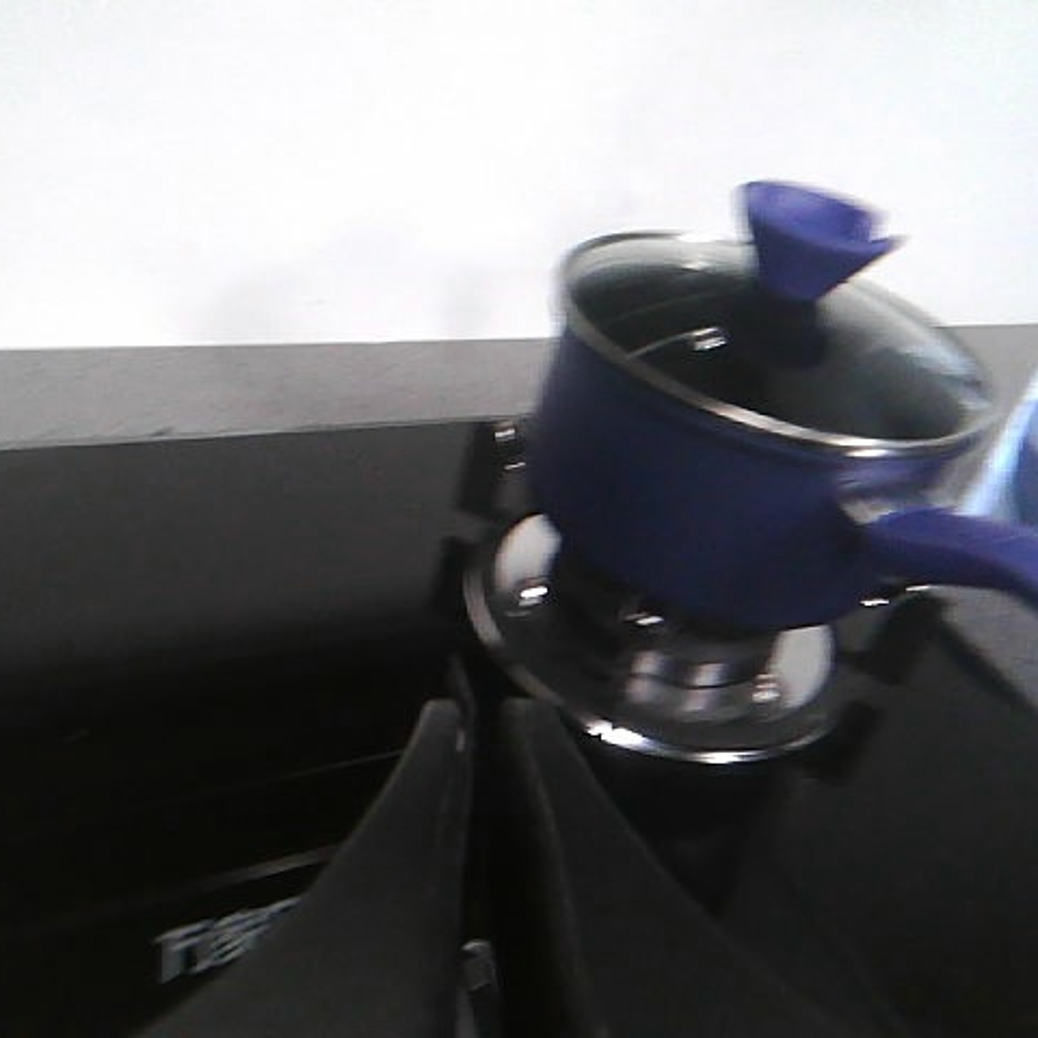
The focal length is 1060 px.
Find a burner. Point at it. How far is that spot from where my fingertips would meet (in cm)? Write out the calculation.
Where the fingertips would meet: pixel (488, 778), depth: about 11.6 cm
Burner: pixel (660, 682), depth: about 42.4 cm
Forward = object depth - fingertip depth = 42.4 - 11.6 = 30.8 cm
Right of the fingertips: about 6.7 cm
Down from the fingertips: about 4.9 cm
Straight-line distance = sqrt(forward^2 + right^2 + down^2) = sqrt(30.8^2 + 6.7^2 + 4.9^2) = 31.9 cm
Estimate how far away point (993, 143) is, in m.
0.77
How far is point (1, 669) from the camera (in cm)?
38.8
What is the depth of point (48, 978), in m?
0.30
